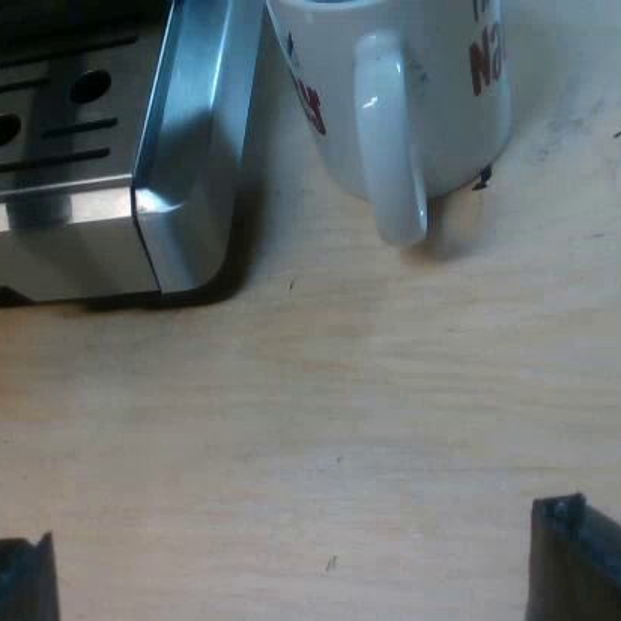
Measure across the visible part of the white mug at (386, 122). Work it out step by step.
Actual span ≈ 7.8 cm
Endpoints: (310, 122), (510, 122)
Span in the image = 510 - 310 = 200 px
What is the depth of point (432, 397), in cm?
32.1
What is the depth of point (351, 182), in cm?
37.3
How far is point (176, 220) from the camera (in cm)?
33.5
